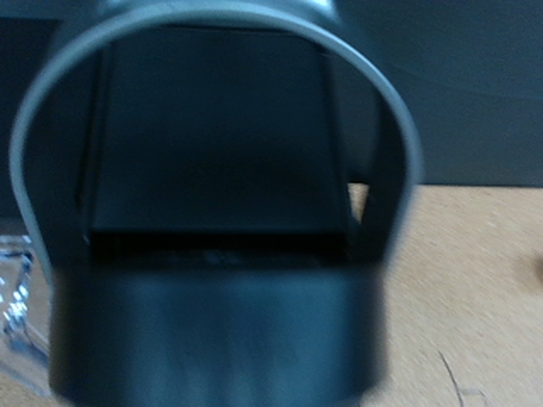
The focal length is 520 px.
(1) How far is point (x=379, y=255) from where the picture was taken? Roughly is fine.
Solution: Approximately 0.19 m.
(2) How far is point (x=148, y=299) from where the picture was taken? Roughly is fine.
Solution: Approximately 0.12 m.
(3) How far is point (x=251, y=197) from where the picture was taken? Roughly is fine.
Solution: Approximately 0.23 m.
